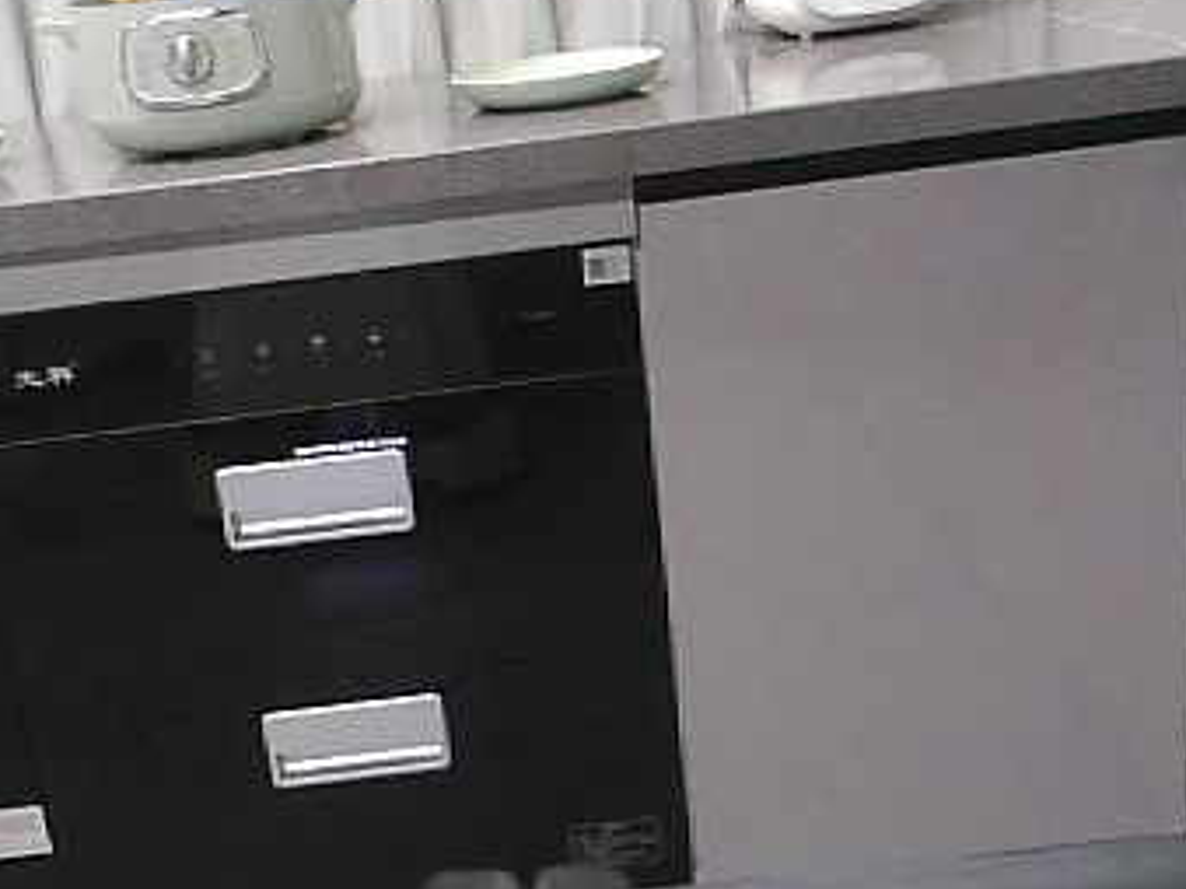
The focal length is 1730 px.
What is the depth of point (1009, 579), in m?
1.548
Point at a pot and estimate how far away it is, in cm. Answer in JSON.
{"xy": [236, 61], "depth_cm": 144.9}
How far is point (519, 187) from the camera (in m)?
1.405
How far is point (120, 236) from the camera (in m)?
1.405
